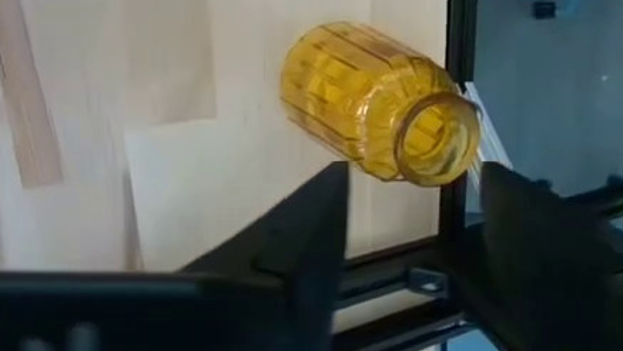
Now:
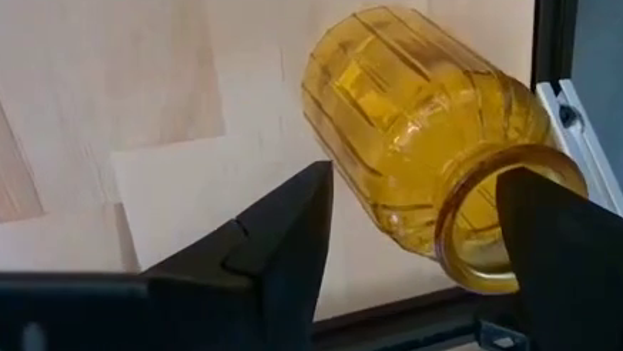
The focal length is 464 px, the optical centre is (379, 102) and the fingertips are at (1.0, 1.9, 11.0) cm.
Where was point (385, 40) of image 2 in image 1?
[350, 41]
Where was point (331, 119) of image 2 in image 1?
[315, 94]
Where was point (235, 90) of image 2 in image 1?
[228, 81]
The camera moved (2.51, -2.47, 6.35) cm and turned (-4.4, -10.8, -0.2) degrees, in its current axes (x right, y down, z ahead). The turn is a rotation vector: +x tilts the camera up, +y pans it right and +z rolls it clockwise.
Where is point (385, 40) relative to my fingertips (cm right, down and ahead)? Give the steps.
Same point in image 1: (350, 41)
Lens distortion: small
Corrected for the turn = (350, 41) rotated by (4.4, 10.8, 0.2) degrees = (438, 4)
Parallax in x = 438 - 385 = 53 px
Pixels from centre = 438 - 379 = 59 px
Depth = (focal length * move right - pixels from centre * move ahead) / parallax = (464 * 2.51 - 59 * 6.35) / 53 = (1164.64 - 374.65) / 53 = 789.99 / 53 = 14.9 cm
Right of the camera = (x - centre x) * depth / focal length = (385 - 379) * 14.9 / 464 = 0.2 cm
Down from the camera = (y - centre y) * depth / focal length = (40 - 102) * 14.9 / 464 = -2.0 cm
From the fingertips = (right, down, depth) - fingertips = (0.2, -2.0, 14.9) - (1.0, 1.9, 11.0) = (-0.8, -3.9, 3.9) cm
Between the fingers? no
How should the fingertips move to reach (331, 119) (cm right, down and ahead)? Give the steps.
Same point in image 1: (315, 94)
Lens distortion: small
Corrected for the turn = (315, 94) rotated by (4.4, 10.8, 0.2) degrees = (403, 58)
Parallax in x = 403 - 331 = 72 px
Pixels from centre = 403 - 379 = 24 px
Depth = (focal length * move right - pixels from centre * move ahead) / parallax = (464 * 2.51 - 24 * 6.35) / 72 = (1164.64 - 152.4) / 72 = 1012.24 / 72 = 14.1 cm
Right of the camera = (x - centre x) * depth / focal length = (331 - 379) * 14.1 / 464 = -1.5 cm
Down from the camera = (y - centre y) * depth / focal length = (119 - 102) * 14.1 / 464 = 0.5 cm
From the fingertips = (right, down, depth) - fingertips = (-1.5, 0.5, 14.1) - (1.0, 1.9, 11.0) = (-2.5, -1.4, 3.1) cm
Between the fingers? no
